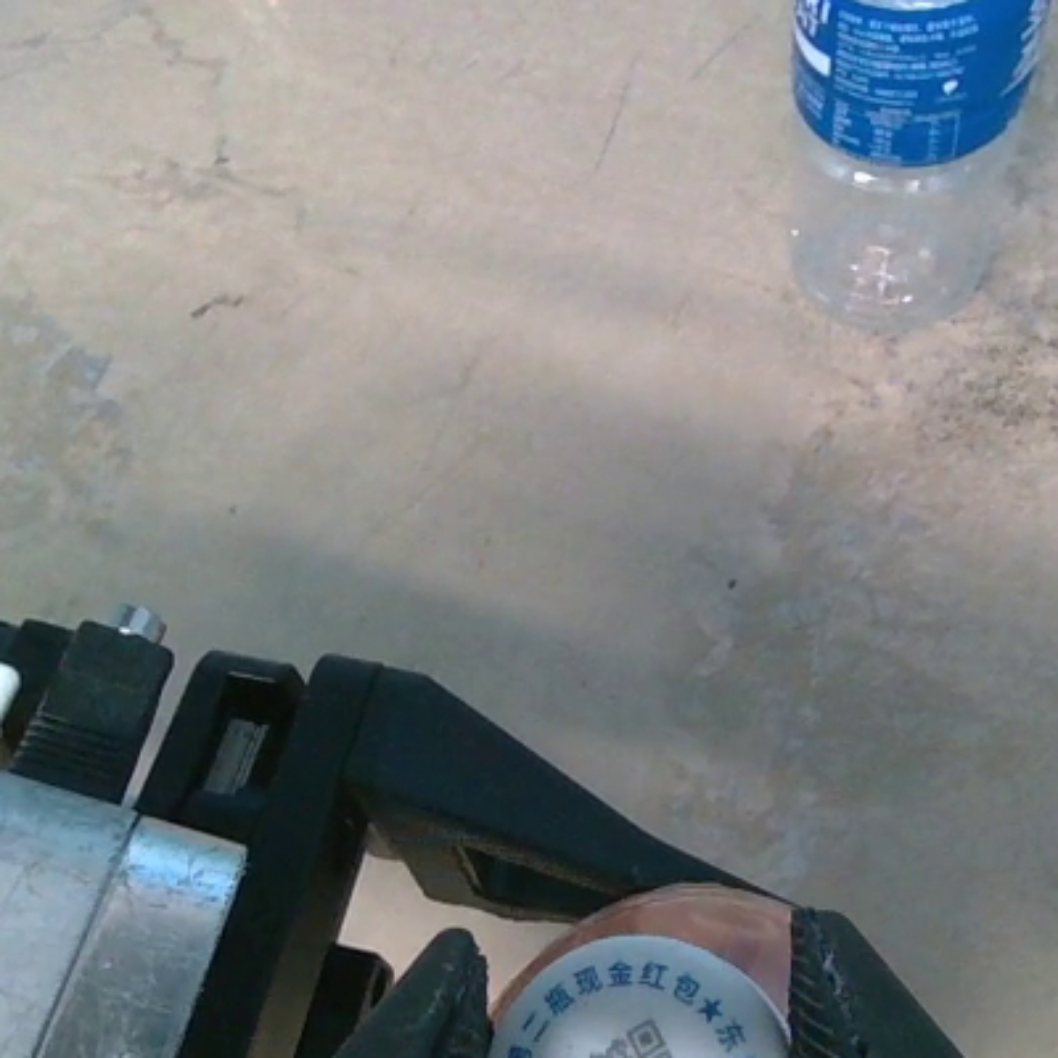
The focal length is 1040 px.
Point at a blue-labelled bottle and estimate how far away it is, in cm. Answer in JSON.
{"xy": [905, 83], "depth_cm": 25.1}
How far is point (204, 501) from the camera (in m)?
0.363
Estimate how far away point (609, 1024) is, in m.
0.091
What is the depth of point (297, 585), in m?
0.342
